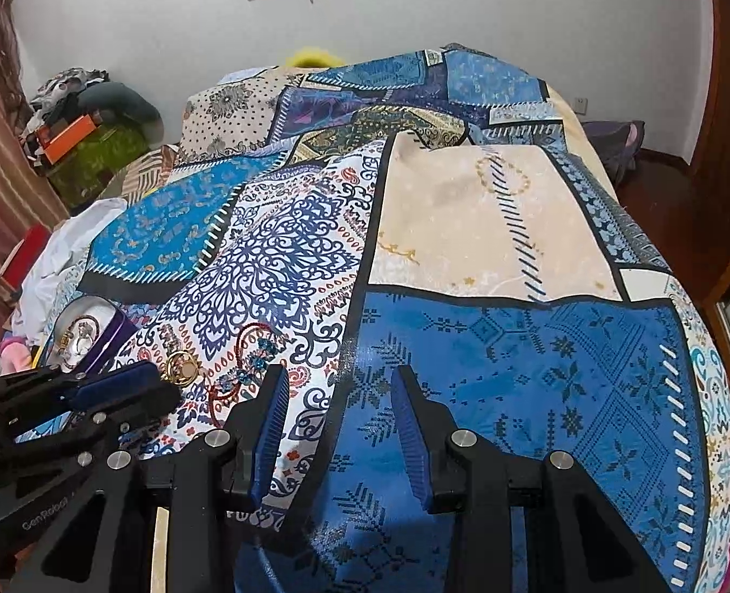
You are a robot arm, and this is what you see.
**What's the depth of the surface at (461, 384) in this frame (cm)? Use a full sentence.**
Relative to the camera, the surface at (461, 384) sits at a depth of 14.1 cm.

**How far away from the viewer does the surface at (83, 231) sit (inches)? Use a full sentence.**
Looking through the camera, the surface at (83, 231) is about 27.7 in away.

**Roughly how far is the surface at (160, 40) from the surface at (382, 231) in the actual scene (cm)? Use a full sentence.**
The surface at (160, 40) and the surface at (382, 231) sit about 169.1 cm from each other.

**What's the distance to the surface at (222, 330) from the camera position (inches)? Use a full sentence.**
The depth of the surface at (222, 330) is 6.8 in.

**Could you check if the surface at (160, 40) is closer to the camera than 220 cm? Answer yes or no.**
yes

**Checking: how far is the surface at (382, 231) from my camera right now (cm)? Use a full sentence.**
From the viewpoint of this photo, the surface at (382, 231) is 22.2 cm away.

